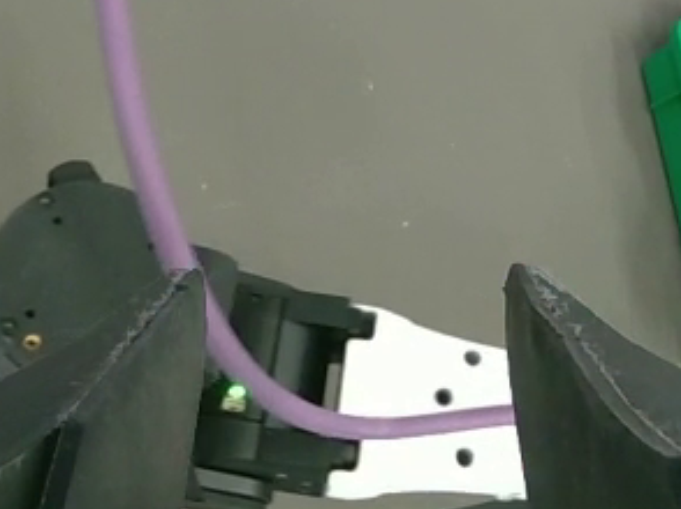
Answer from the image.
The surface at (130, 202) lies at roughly 0.260 m from the camera.
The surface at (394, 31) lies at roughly 0.682 m from the camera.
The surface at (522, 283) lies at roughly 0.138 m from the camera.
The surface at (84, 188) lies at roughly 0.256 m from the camera.
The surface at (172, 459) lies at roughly 0.125 m from the camera.
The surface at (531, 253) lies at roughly 0.689 m from the camera.
